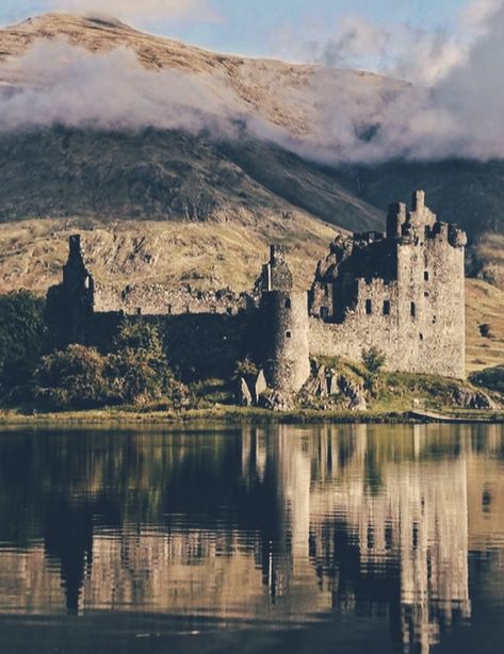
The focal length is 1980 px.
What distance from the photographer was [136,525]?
55219mm

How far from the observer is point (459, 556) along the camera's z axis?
161ft

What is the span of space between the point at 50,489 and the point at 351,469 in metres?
12.8

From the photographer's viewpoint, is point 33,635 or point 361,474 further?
point 361,474

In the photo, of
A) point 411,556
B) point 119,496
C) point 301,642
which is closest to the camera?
point 301,642

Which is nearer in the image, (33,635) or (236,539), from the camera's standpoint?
(33,635)

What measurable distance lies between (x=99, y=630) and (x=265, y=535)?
14383mm

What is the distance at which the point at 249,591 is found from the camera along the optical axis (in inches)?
1722

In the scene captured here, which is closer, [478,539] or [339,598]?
[339,598]

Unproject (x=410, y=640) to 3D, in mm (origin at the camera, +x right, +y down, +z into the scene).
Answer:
(3094, 6116, 38500)

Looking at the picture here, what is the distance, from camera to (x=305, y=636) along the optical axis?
38781 millimetres

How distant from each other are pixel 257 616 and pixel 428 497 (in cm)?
2241

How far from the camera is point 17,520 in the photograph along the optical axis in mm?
56281

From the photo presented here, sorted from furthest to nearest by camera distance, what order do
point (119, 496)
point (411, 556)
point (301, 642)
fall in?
1. point (119, 496)
2. point (411, 556)
3. point (301, 642)

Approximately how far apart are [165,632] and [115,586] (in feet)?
18.1

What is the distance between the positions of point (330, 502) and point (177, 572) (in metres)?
15.9

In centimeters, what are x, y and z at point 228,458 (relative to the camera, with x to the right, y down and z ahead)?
(-93, 523, 7850)

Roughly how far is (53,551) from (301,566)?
657cm

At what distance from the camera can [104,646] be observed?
3775 centimetres

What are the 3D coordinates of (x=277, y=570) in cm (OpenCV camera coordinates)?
(61, 577, 4678)

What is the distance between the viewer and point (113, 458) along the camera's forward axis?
258 ft

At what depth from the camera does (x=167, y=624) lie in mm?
39750

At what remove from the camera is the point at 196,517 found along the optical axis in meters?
57.3
